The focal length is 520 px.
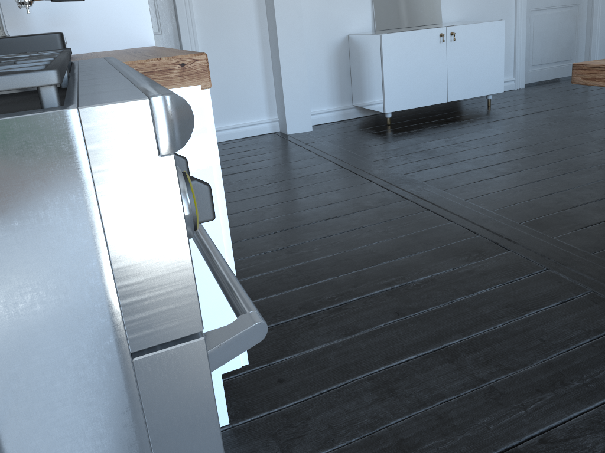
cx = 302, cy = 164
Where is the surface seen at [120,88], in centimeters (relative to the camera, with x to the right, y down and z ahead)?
(-14, -6, 41)

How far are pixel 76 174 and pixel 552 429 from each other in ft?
4.02

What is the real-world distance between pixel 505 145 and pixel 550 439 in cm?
246

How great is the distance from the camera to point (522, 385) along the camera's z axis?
129cm

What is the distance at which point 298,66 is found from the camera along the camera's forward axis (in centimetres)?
415

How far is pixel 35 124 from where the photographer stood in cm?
32

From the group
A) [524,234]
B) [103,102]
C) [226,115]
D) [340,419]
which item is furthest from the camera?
[226,115]

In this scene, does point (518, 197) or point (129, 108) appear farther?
point (518, 197)

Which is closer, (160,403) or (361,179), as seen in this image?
(160,403)

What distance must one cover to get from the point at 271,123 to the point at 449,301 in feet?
9.50

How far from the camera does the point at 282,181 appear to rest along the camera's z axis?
306 centimetres

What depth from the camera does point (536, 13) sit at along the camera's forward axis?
5.29 meters

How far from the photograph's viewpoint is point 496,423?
119 cm

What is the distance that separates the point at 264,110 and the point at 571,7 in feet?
11.6

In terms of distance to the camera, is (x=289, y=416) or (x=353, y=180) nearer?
(x=289, y=416)

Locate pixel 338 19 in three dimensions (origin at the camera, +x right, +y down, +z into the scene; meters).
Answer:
(0.31, -1.23, 4.40)

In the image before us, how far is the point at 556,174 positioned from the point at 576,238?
80 centimetres

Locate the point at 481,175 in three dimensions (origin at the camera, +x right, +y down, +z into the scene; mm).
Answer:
(978, 60, 2848)

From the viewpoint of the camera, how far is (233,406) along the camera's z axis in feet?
4.32

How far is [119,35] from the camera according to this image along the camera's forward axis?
5.56 ft

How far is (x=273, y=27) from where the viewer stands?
406 cm

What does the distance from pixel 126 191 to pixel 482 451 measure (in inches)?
43.3

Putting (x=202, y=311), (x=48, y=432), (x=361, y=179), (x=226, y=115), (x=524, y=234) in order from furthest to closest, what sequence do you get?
(x=226, y=115)
(x=361, y=179)
(x=524, y=234)
(x=202, y=311)
(x=48, y=432)
